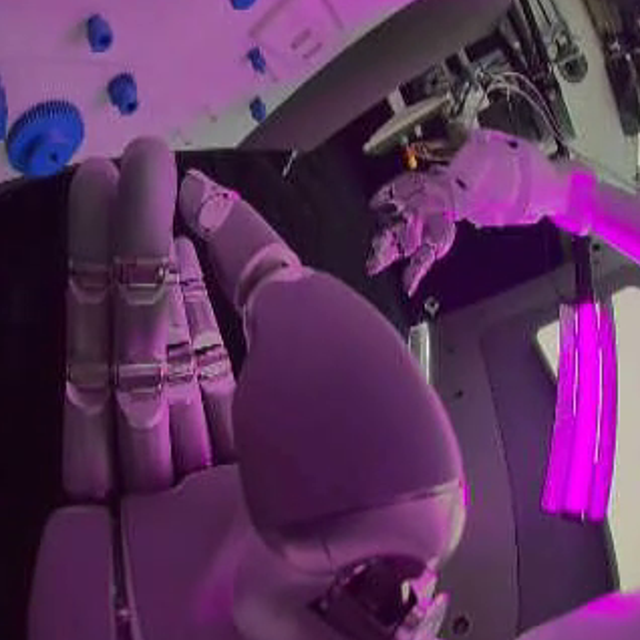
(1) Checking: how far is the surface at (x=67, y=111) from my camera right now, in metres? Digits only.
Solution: 0.105
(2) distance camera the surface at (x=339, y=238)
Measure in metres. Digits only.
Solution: 1.878
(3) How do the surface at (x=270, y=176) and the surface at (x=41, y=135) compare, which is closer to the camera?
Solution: surface at (x=41, y=135)
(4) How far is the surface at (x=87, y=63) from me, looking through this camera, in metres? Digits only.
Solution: 0.089
